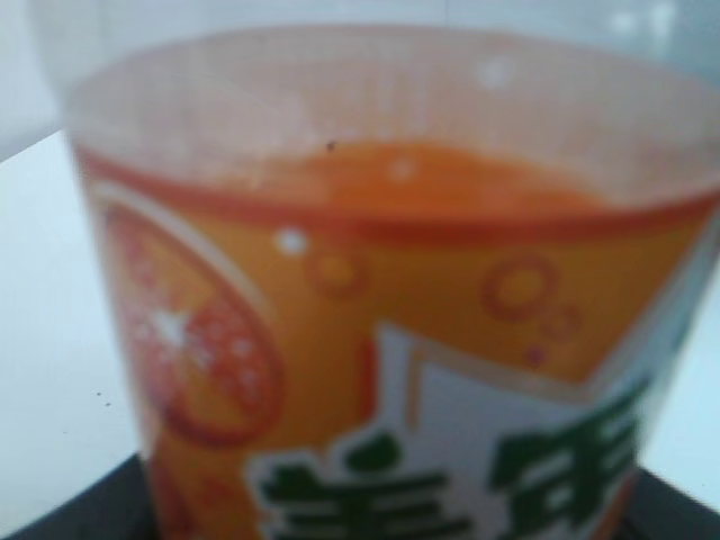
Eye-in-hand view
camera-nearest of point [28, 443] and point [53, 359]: Point [28, 443].
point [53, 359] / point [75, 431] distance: 0.050 meters.
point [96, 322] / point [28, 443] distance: 0.073 meters.
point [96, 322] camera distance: 0.268 meters.
